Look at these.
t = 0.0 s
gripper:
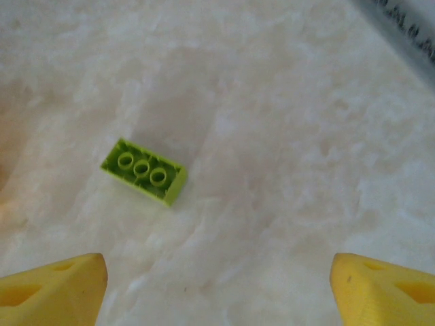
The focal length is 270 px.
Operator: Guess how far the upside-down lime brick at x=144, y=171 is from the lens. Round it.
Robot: around 22 centimetres
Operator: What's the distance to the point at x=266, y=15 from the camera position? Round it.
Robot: around 30 centimetres
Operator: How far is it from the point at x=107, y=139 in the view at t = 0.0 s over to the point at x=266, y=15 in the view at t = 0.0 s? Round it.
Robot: around 22 centimetres
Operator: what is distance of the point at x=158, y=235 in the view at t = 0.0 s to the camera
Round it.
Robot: around 21 centimetres
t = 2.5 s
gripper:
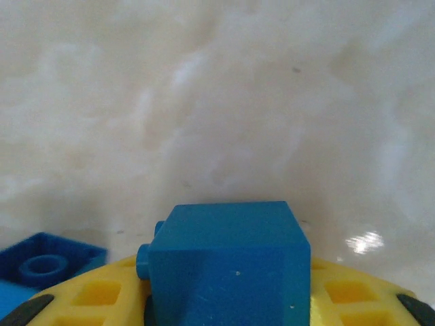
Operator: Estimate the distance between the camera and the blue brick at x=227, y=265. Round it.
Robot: around 7 centimetres
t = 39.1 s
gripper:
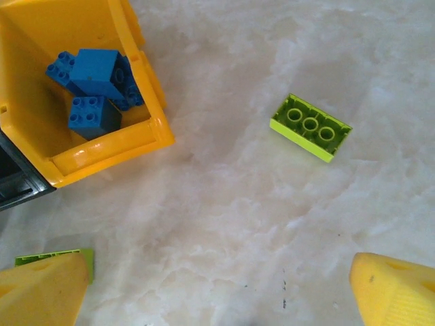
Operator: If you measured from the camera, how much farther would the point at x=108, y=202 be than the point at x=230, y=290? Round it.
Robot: around 4 centimetres
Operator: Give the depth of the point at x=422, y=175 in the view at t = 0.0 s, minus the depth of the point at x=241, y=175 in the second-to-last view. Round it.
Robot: 12 centimetres
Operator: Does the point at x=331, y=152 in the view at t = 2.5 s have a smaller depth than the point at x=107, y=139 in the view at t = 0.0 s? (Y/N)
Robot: Y
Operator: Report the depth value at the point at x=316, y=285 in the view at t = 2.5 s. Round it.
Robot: around 7 centimetres
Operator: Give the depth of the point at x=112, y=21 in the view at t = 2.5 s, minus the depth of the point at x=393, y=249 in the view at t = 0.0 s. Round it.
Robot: -10 centimetres
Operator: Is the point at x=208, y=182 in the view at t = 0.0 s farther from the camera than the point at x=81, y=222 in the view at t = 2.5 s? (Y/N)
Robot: Y
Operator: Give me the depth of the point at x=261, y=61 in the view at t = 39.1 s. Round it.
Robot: around 29 centimetres
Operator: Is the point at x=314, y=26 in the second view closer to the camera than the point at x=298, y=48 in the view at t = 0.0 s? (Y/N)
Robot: Y
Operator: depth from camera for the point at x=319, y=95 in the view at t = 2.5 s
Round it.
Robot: around 9 centimetres
